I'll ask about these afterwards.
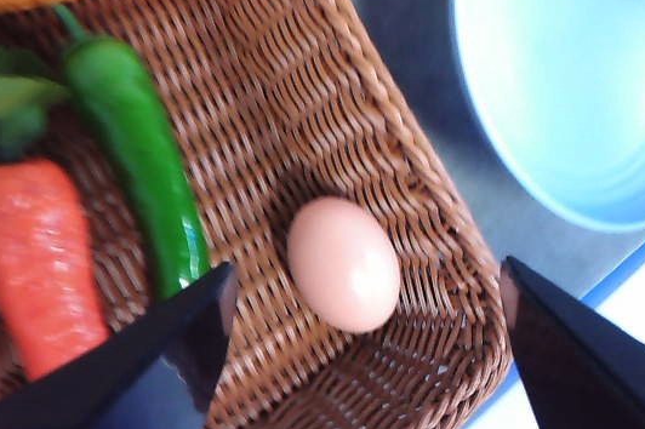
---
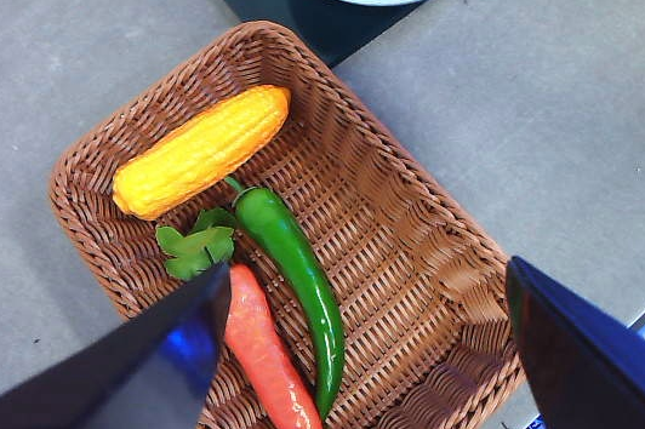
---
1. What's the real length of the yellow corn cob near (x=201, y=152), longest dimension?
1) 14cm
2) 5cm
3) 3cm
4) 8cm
1
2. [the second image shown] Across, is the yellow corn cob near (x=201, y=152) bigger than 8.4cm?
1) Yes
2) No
2
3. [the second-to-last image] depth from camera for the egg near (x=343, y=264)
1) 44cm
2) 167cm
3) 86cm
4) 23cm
4
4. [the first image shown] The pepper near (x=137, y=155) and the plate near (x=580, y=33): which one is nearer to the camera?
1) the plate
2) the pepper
2
